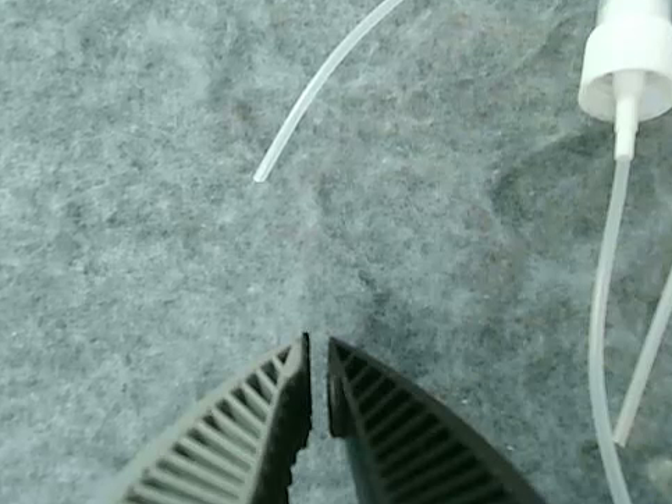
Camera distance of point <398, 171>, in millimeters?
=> 168 millimetres.
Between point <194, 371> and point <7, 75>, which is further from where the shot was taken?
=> Point <7, 75>.
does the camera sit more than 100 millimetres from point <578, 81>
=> Yes.
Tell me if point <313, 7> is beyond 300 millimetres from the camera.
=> No.
